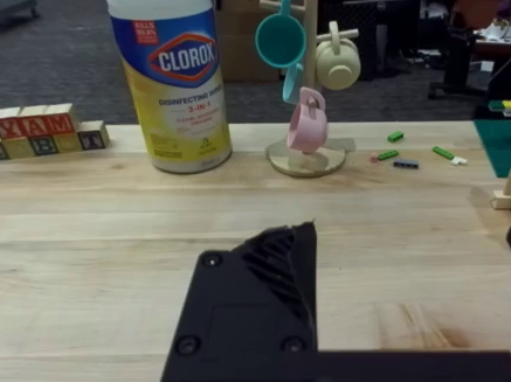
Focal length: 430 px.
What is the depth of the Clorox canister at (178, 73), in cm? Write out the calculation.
Actual size ≈ 10.4 cm
Edge pixels: (128, 84), (219, 65)
Apparent size = √((219 - 128)² + (84 - 65)²) = 93 px
Depth = focal length · actual size / apparent size = 430 · 10.4 / 93 = 48.1 cm
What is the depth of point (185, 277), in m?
0.400
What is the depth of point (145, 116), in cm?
50.3
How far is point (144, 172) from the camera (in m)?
0.548
